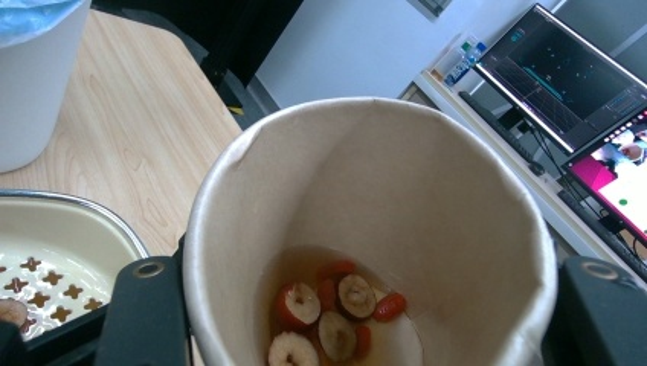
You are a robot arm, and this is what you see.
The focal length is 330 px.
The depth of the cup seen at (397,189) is 11cm.
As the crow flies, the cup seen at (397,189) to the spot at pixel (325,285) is 5cm.
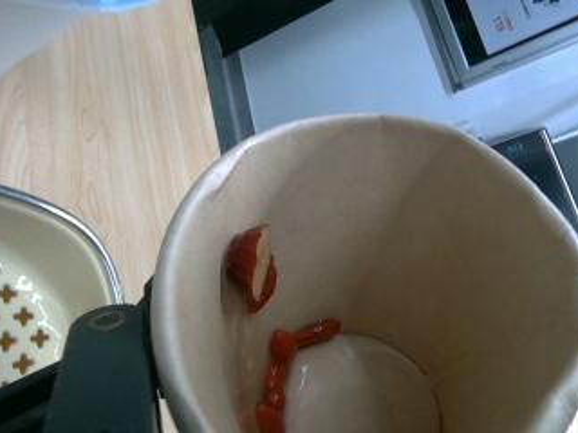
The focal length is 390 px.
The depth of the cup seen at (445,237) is 10cm.
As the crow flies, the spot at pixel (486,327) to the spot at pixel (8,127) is 33cm.
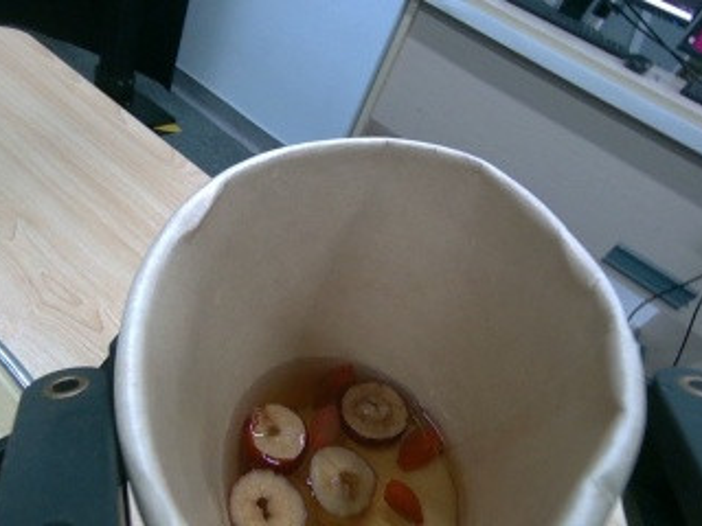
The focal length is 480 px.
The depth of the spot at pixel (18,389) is 12cm.
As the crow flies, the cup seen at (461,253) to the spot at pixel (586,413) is 4cm.
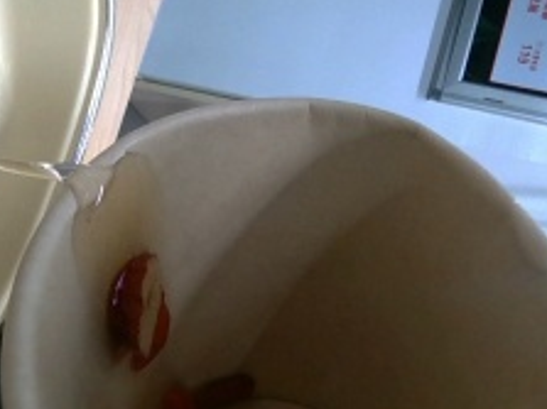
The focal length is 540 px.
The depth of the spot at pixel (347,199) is 11cm.
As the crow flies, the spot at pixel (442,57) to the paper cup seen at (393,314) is 147cm.
